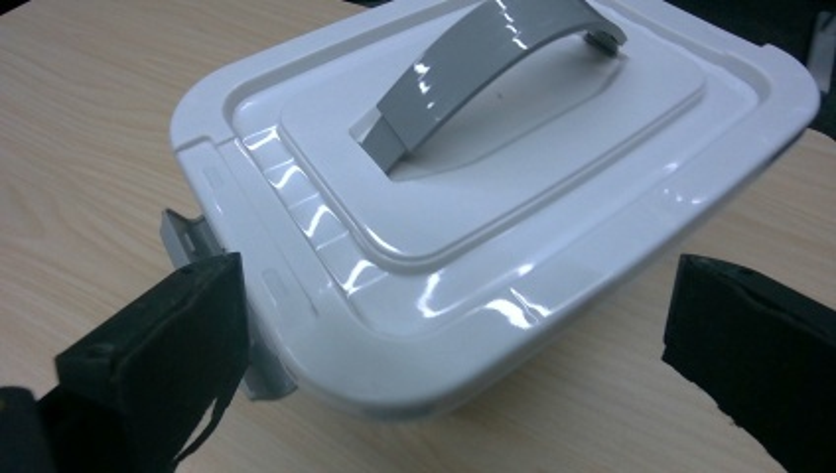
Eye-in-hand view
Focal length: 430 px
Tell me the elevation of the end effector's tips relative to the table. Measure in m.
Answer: ~0.150 m
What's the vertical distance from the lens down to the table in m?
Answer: ~0.248 m
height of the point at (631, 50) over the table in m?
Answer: ~0.134 m
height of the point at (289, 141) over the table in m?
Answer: ~0.133 m
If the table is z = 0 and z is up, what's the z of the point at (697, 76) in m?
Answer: ~0.134 m
